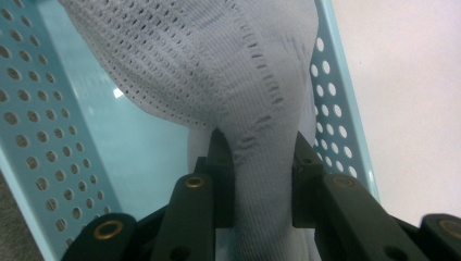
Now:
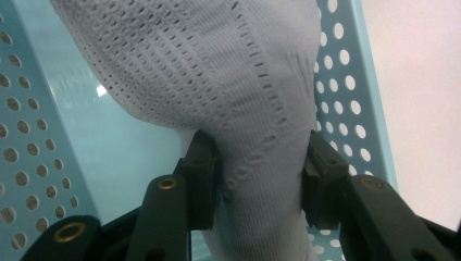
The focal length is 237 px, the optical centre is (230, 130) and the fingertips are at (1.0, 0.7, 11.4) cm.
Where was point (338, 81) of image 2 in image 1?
[323, 87]
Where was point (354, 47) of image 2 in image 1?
[333, 59]
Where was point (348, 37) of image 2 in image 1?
[327, 49]
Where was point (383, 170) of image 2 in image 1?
[362, 166]
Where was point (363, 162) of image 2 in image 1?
[348, 160]
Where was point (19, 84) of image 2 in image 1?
[53, 96]
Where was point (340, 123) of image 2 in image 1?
[327, 123]
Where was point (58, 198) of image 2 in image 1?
[87, 191]
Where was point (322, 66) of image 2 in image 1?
[310, 74]
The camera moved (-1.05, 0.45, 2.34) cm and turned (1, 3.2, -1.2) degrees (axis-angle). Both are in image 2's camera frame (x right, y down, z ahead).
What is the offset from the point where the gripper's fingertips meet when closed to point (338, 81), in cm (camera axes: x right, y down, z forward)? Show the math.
Match in image 1: (323, 87)
Lens distortion: small
Corrected for the turn = (323, 87) rotated by (-1, -3.2, 1.2) degrees = (309, 94)
Disparity in x = 309 - 338 = -29 px
Pixels from centre = 309 - 230 = 79 px
Depth = (focal length * move right - pixels from centre * move ahead) / disparity = (237 * (-1.05) - 79 * 2.34) / (-29) = (-248.85 - 184.86) / (-29) = -433.71 / (-29) = 15.0 cm
Right of the camera = (x - centre x) * depth / focal length = (338 - 230) * 15.0 / 237 = 6.8 cm
Down from the camera = (y - centre y) * depth / focal length = (81 - 130) * 15.0 / 237 = -3.1 cm
From the fingertips = (right, down, depth) - fingertips = (6.8, -3.1, 15.0) - (1.0, 0.7, 11.4) = (5.8, -3.8, 3.6) cm
Is that point where the fingertips would close? no
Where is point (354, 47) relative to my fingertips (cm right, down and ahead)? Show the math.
Match in image 1: (333, 59)
Lens distortion: small
Corrected for the turn = (333, 59) rotated by (-1, -3.2, 1.2) degrees = (319, 67)
Disparity in x = 319 - 354 = -35 px
Pixels from centre = 319 - 230 = 89 px
Depth = (focal length * move right - pixels from centre * move ahead) / disparity = (237 * (-1.05) - 89 * 2.34) / (-35) = (-248.85 - 208.26) / (-35) = -457.11 / (-35) = 13.1 cm
Right of the camera = (x - centre x) * depth / focal length = (354 - 230) * 13.1 / 237 = 6.9 cm
Down from the camera = (y - centre y) * depth / focal length = (47 - 130) * 13.1 / 237 = -4.6 cm
From the fingertips = (right, down, depth) - fingertips = (6.9, -4.6, 13.1) - (1.0, 0.7, 11.4) = (5.9, -5.3, 1.7) cm
Is that point where the fingertips would close? no
